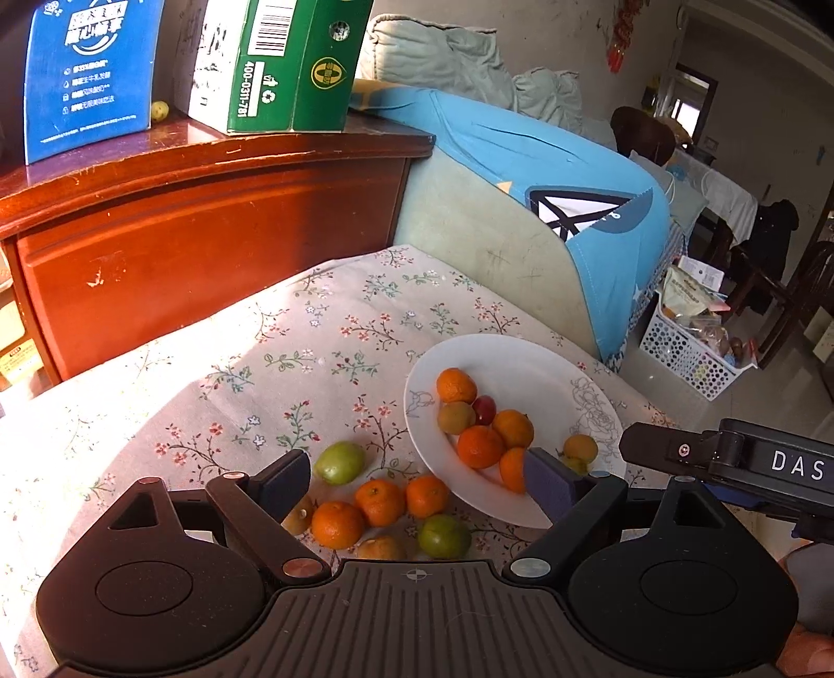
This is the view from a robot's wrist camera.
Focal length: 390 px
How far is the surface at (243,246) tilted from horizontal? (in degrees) 88
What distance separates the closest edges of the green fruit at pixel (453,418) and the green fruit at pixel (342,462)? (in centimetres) 6.4
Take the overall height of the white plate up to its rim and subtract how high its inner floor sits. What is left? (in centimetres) 1.2
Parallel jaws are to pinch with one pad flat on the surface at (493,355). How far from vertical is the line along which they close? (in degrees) 16
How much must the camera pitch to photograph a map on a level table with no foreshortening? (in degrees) 51
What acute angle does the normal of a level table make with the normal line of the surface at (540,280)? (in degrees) 88
